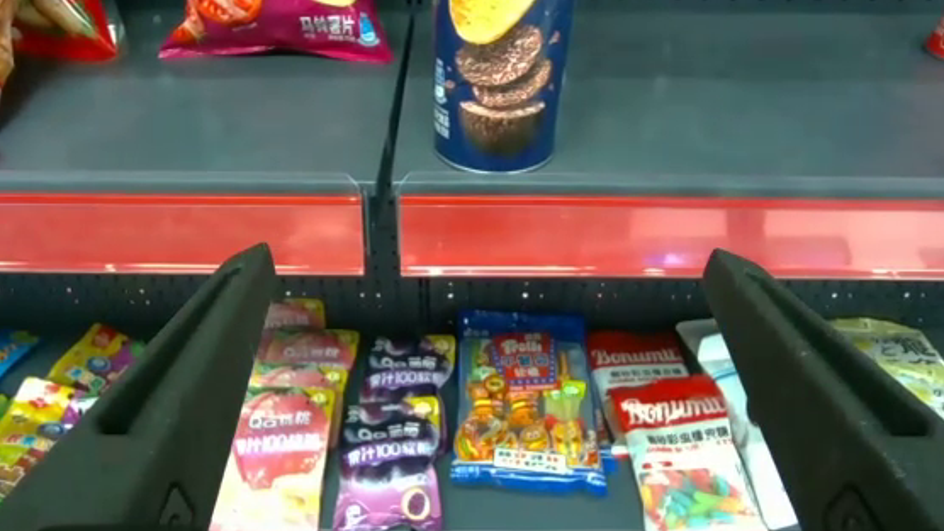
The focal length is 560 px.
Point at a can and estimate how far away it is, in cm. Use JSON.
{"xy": [503, 21], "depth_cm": 22.6}
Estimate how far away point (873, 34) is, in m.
0.45
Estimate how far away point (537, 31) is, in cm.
23.2
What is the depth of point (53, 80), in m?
0.37
